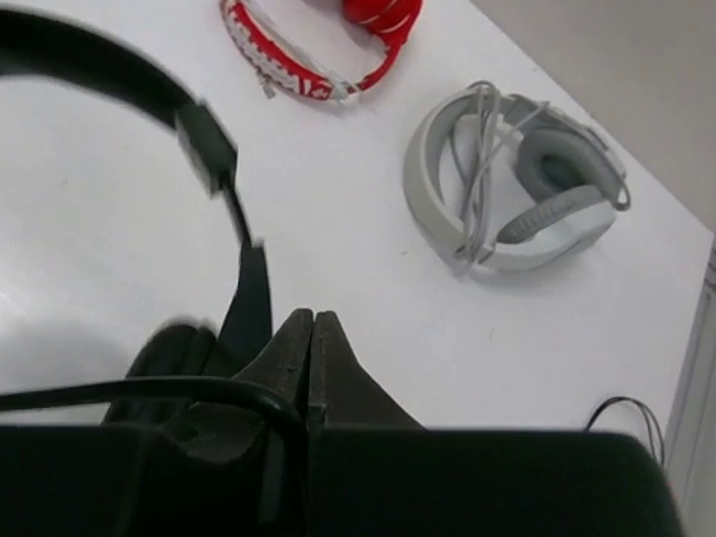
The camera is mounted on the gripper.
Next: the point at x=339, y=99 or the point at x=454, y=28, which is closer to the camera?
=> the point at x=339, y=99
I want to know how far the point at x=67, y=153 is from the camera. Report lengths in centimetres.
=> 44.6 centimetres
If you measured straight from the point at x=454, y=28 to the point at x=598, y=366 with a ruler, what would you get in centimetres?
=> 41.3 centimetres
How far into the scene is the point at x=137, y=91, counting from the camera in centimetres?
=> 17.9 centimetres
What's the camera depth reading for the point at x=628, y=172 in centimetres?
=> 76.1 centimetres
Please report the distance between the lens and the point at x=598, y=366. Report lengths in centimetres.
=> 63.3 centimetres
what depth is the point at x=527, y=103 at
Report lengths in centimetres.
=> 61.2 centimetres
